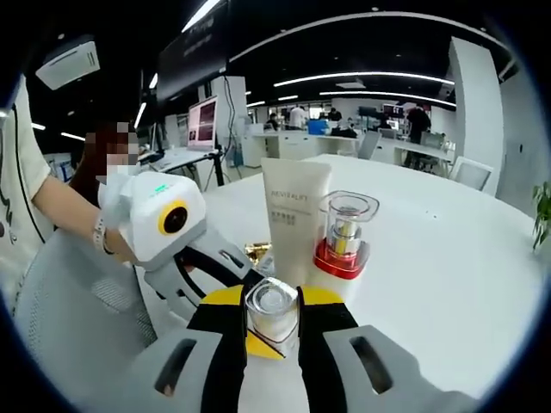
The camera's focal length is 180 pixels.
**Question:** For this image, determine the depth of the white tube at [294, 215].
**Answer:** 14.2 centimeters

**Question:** how far is point [256, 281] from point [275, 204] in real life
**Answer:** 7.1 centimeters

**Question:** At what distance from the camera does point [256, 281] appear?
**Answer:** 15.2 centimeters

**Question:** Which is the more faraway one, point [295, 82] or point [145, 276]?
**Answer:** point [295, 82]

